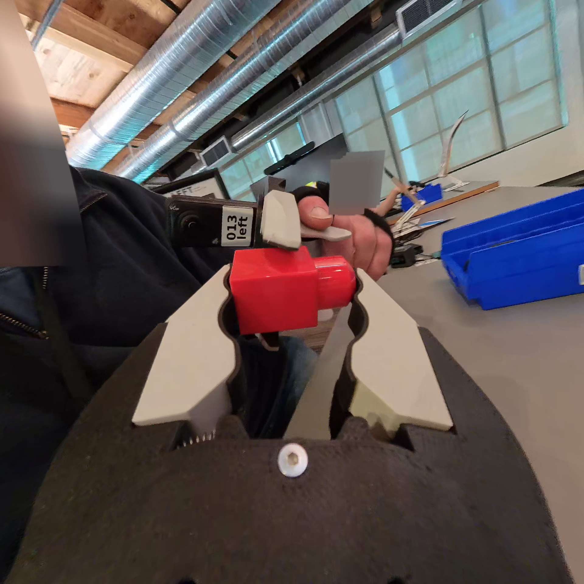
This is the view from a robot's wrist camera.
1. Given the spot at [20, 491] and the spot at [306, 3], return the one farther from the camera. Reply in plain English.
My answer is the spot at [306, 3].
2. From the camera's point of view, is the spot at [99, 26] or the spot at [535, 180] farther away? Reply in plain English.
I think the spot at [535, 180].
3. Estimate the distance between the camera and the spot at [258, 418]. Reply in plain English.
I'd say 0.36 m.
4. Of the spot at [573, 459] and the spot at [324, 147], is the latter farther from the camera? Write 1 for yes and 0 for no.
1
